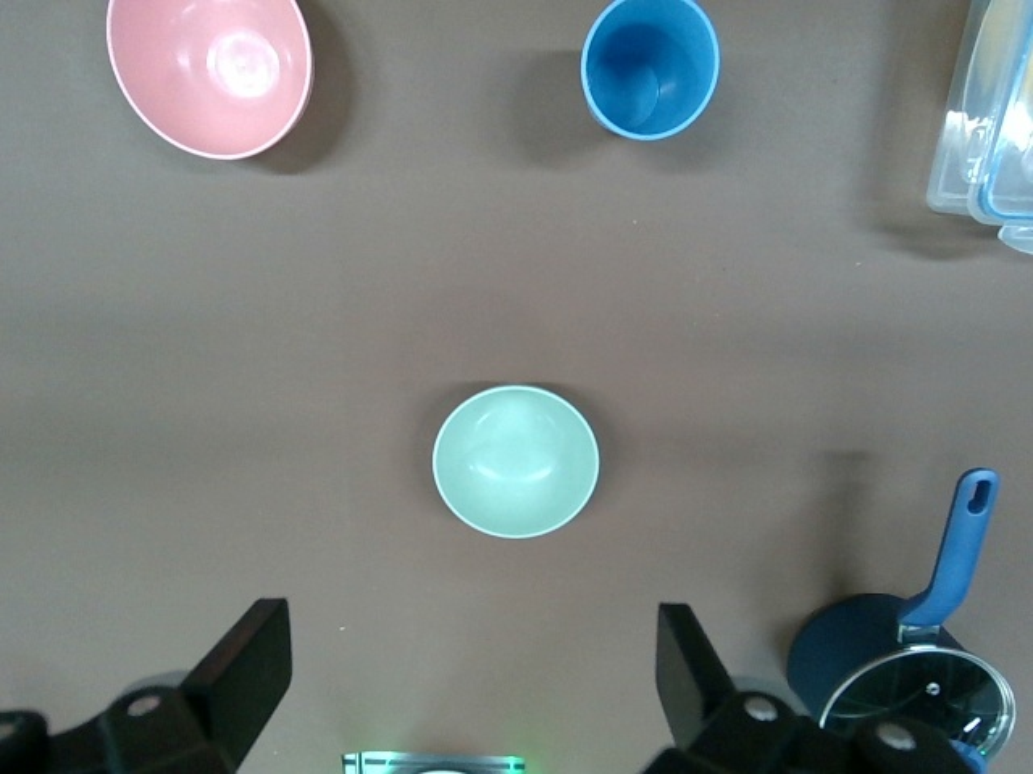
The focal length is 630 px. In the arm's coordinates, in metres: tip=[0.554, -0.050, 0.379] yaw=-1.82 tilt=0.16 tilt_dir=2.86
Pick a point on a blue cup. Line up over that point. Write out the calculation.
Blue cup: at (651, 55)
Where the gripper would land: (505, 335)
Gap right in the image ≈ 0.111 m
Gap up in the image ≈ 0.212 m
Image right, in the arm's axes = (cos(yaw), sin(yaw)) = (cos(-1.82), sin(-1.82)) = (-0.247, -0.969)
Image up, in the arm's axes = (-sin(yaw), cos(yaw)) = (0.969, -0.247)
Move = gap right × image right + gap up × image up = 0.111 × (-0.247, -0.969) + 0.212 × (0.969, -0.247) = (0.178, -0.160) m
New position = tip + move = (0.554, -0.050) + (0.178, -0.160) = (0.732, -0.210) m
Length of the move = √(0.178² + (-0.160)²) = 0.239 m
Lined up already (within 0.02 m)? 0.239 ≥ 0.02, so no
